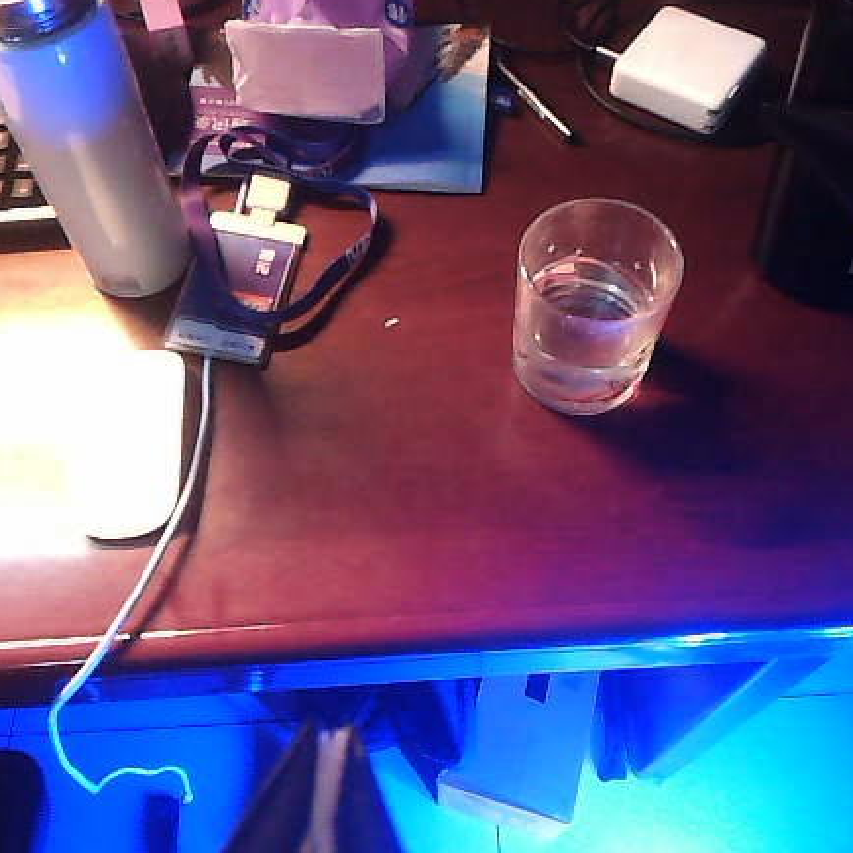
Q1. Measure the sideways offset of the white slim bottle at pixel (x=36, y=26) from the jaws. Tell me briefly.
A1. 15.7 centimeters to the left.

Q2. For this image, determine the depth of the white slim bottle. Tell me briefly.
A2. Estimated at 38.3 centimeters.

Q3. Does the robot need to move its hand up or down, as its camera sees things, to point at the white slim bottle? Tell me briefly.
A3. Up, as the camera sees it.

